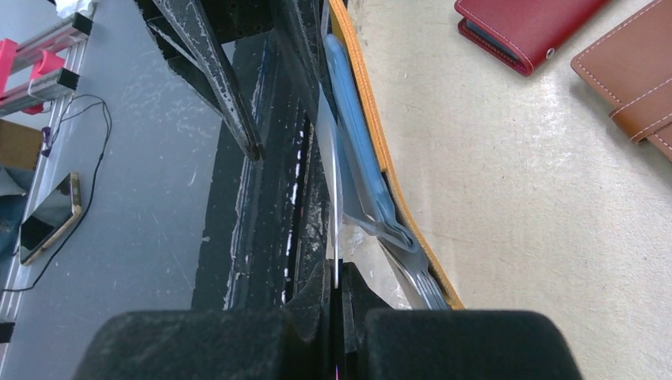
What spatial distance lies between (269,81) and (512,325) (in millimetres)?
357

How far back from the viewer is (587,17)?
212 millimetres

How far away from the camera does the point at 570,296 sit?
196 mm

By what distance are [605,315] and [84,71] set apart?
2.572ft

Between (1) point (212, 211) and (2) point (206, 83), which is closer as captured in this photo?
(2) point (206, 83)

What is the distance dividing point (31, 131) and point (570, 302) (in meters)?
2.451

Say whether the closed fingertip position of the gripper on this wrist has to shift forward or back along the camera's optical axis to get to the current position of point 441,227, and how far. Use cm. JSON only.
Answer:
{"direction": "forward", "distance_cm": 9.5}

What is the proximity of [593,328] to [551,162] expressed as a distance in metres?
0.099

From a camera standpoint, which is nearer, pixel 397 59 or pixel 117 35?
pixel 397 59

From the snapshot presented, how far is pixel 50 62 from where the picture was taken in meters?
0.657

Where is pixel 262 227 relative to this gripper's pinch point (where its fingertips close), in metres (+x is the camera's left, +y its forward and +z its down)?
(0.071, 0.173, -0.005)

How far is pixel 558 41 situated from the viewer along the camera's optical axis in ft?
0.709

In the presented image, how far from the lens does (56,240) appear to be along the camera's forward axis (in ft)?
1.672

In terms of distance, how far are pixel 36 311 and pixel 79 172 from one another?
8.27 inches

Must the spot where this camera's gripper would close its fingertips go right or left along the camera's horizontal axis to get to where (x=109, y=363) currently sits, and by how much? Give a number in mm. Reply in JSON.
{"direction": "left", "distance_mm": 18}

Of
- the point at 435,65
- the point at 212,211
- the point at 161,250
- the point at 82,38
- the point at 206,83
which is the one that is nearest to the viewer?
the point at 206,83

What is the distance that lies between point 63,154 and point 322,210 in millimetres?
524

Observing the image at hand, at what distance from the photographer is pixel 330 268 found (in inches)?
5.04

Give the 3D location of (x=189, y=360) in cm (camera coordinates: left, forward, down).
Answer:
(1.4, 3.1, 1.5)

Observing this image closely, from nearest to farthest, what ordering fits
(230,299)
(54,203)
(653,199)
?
(653,199), (230,299), (54,203)

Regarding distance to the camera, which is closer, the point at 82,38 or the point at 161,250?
the point at 161,250

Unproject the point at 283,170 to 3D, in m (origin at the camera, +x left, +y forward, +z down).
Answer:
(0.055, 0.322, -0.022)

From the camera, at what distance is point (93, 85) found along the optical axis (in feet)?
1.867

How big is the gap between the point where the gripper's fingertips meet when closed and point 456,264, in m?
0.116

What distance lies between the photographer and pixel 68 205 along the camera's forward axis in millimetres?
489

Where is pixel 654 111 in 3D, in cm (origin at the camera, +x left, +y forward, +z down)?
(-16.2, 17.6, -4.3)

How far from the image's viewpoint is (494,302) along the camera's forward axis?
21.5 cm
